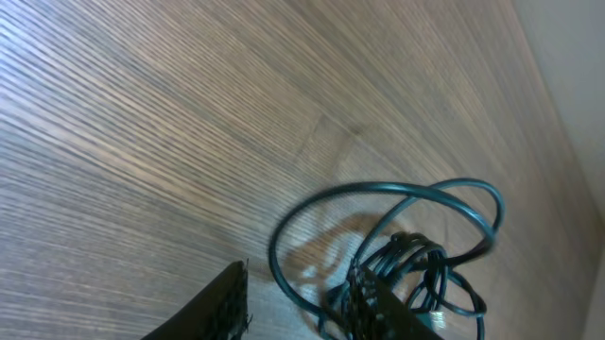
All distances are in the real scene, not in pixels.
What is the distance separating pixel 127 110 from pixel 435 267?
0.266 m

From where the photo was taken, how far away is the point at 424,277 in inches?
11.35

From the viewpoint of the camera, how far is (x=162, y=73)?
15.7cm

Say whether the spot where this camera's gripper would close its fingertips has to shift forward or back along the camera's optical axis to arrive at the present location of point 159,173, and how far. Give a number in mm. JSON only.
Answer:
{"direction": "forward", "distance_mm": 65}

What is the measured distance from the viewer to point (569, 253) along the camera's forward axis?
60.5 centimetres

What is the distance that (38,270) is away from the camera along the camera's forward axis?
13.6cm

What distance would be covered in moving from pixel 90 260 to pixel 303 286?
0.444ft

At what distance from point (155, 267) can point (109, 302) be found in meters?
0.026

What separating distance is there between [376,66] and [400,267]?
166 mm

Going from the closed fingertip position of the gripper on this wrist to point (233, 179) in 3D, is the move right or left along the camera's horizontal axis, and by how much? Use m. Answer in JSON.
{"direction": "left", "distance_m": 0.041}

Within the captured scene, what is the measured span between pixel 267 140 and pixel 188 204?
0.203 ft

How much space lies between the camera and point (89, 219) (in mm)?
145

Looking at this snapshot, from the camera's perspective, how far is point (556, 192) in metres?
0.527

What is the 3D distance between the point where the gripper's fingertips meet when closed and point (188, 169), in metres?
0.103

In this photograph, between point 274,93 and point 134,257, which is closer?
point 134,257

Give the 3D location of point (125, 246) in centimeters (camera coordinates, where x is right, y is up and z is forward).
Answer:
(-9.0, -3.9, 15.5)

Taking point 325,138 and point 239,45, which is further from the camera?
point 325,138

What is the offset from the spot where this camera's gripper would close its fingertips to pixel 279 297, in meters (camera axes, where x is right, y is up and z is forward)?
(-0.016, -0.055, 0.117)

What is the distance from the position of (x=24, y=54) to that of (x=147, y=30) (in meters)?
0.051

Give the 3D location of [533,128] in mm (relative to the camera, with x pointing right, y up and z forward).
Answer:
(337, 61, 444)

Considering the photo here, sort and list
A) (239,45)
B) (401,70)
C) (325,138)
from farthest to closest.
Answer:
(401,70) → (325,138) → (239,45)

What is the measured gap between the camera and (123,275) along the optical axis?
15.5 cm

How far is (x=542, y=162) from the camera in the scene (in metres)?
0.476

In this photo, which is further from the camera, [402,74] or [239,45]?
[402,74]

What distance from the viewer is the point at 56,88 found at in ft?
0.438

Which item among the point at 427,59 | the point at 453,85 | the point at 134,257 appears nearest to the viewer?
the point at 134,257

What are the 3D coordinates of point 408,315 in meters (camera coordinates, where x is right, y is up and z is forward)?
(0.022, -0.030, 0.064)
